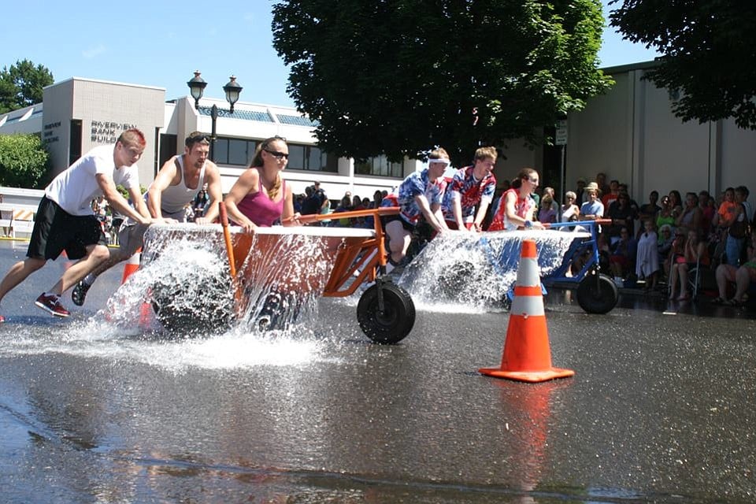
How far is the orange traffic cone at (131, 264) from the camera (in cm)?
1024.2
